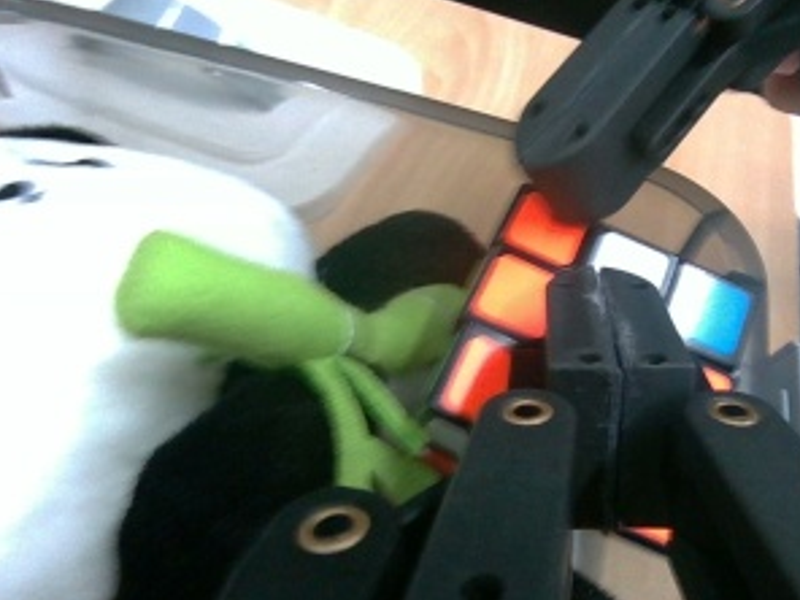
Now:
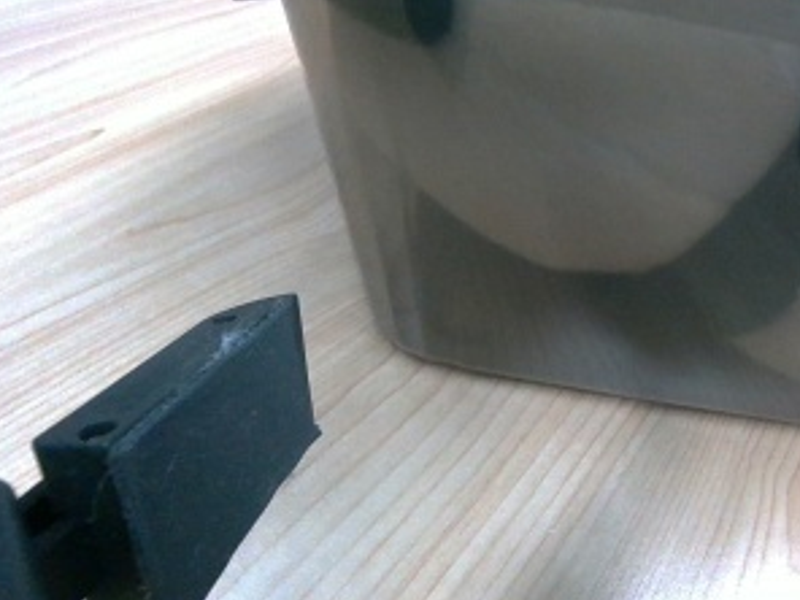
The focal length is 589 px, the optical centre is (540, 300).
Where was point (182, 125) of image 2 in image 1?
out of view
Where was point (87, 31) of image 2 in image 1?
out of view
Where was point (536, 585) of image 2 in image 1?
out of view
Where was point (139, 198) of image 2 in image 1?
out of view
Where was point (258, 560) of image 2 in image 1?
out of view
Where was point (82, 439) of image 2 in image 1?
on the gripper
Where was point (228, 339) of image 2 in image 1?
on the gripper
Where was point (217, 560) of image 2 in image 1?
on the gripper
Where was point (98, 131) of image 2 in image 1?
out of view
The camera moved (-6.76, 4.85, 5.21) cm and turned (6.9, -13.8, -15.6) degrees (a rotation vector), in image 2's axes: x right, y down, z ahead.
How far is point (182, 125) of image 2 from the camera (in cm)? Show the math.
Same point in image 1: out of view, so can't triangulate
Depth ~ 23.4 cm
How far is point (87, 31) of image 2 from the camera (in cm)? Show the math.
Same point in image 1: out of view, so can't triangulate
Depth ~ 26.7 cm
